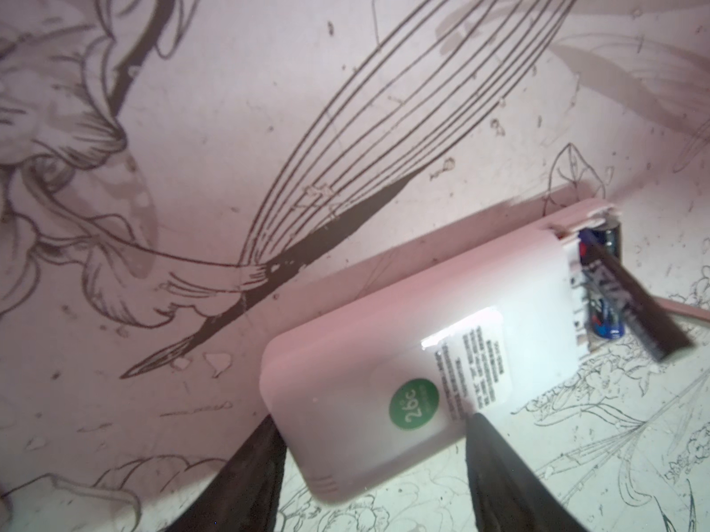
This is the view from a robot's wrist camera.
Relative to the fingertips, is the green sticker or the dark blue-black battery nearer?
the green sticker
